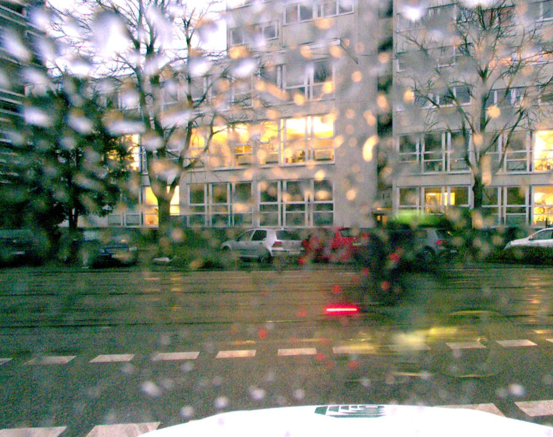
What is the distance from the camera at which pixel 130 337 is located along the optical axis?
20.1 feet

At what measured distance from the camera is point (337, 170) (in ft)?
81.2

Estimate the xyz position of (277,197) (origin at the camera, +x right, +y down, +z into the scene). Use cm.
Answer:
(24, -135, 2957)

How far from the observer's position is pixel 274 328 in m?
6.18

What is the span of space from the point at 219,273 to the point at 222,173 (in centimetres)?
1572

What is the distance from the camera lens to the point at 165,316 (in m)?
7.25

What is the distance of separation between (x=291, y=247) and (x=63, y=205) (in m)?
12.2

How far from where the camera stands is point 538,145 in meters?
30.1

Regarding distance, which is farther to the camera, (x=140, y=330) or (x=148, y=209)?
(x=148, y=209)

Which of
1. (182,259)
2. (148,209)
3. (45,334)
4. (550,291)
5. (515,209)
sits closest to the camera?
(45,334)

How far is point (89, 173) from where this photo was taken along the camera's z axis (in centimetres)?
2285

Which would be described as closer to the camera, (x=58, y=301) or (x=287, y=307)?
(x=287, y=307)

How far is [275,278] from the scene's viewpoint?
12180 mm

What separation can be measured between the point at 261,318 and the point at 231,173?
22154 mm

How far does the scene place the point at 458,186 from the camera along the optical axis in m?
27.9

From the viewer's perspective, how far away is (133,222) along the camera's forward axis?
1286 inches

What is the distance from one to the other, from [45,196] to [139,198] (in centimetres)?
824

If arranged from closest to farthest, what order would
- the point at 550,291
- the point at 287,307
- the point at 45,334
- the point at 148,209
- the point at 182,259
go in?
the point at 45,334 < the point at 287,307 < the point at 550,291 < the point at 182,259 < the point at 148,209

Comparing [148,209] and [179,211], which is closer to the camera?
[179,211]

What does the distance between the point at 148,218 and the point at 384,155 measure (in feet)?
58.1

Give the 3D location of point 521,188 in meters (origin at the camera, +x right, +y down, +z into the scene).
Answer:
(16.87, -2.09, 27.32)

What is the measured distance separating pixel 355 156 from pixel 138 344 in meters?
23.1

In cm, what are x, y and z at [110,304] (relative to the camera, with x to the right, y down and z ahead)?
(-305, 163, 862)
